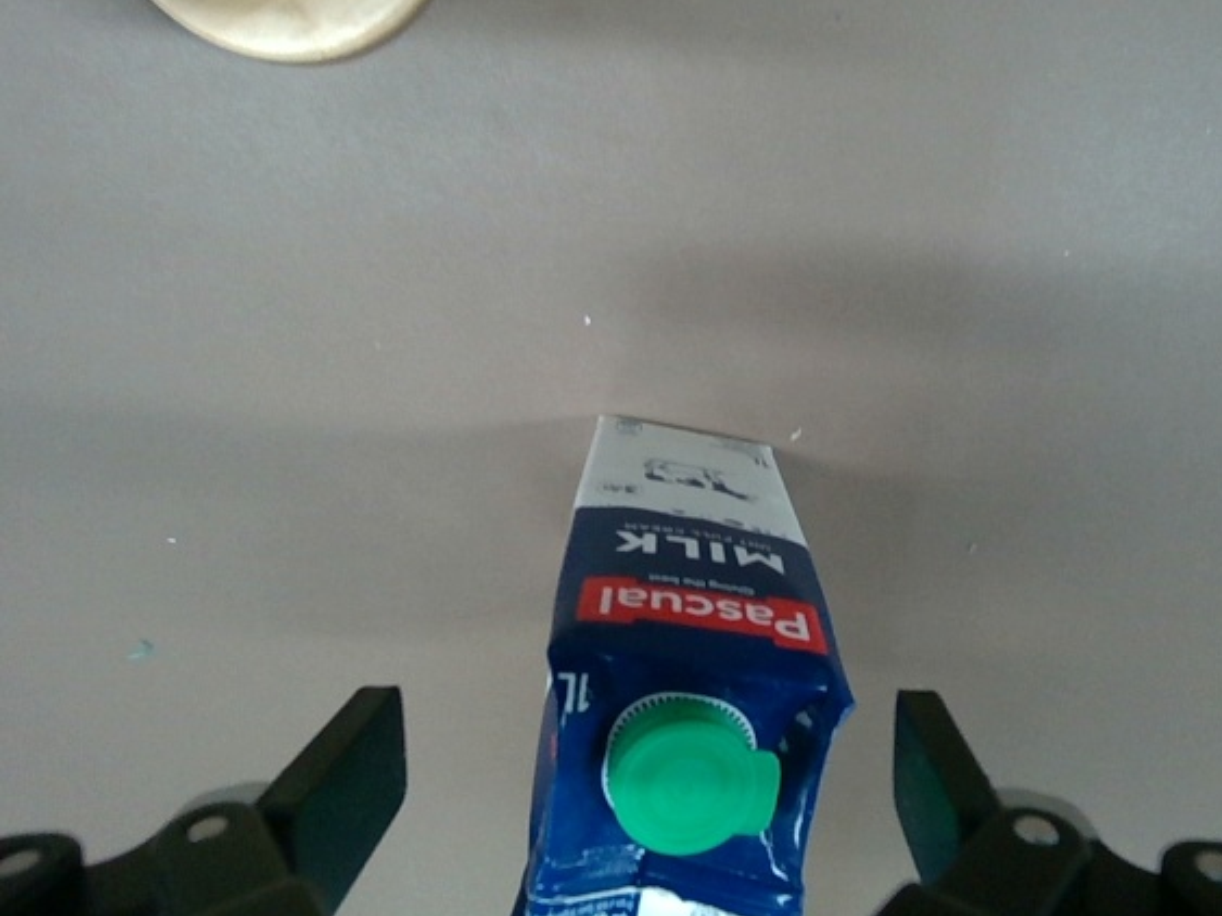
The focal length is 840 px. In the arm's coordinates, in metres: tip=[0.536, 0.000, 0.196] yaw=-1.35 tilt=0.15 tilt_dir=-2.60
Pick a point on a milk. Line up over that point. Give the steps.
Milk: at (684, 697)
Going straight down, the gripper lands at: (648, 726)
Gap right in the image ≈ 0.007 m
Gap up in the image ≈ 0.001 m
Image right, in the arm's axes = (cos(yaw), sin(yaw)) = (cos(-1.35), sin(-1.35)) = (0.219, -0.976)
Image up, in the arm's axes = (-sin(yaw), cos(yaw)) = (0.976, 0.219)
Move = gap right × image right + gap up × image up = 0.007 × (0.219, -0.976) + 0.001 × (0.976, 0.219) = (0.003, -0.007) m
New position = tip + move = (0.536, 0.000) + (0.003, -0.007) = (0.539, -0.007) m
Length of the move = √(0.003² + (-0.007)²) = 0.008 m
Lined up before the move (within 0.02 m)? 0.008 < 0.02, so yes
